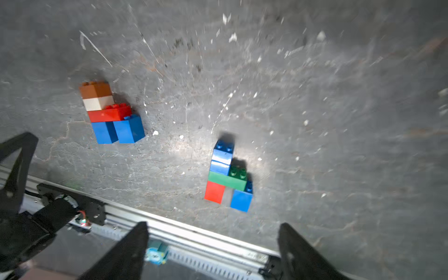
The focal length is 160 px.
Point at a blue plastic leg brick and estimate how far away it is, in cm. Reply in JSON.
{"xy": [103, 128], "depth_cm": 28.0}
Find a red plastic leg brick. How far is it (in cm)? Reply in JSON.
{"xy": [215, 189], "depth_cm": 27.5}
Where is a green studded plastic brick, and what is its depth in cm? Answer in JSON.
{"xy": [235, 181], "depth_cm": 25.9}
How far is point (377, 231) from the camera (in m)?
0.27
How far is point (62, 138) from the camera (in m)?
0.35
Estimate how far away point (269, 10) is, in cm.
20.2
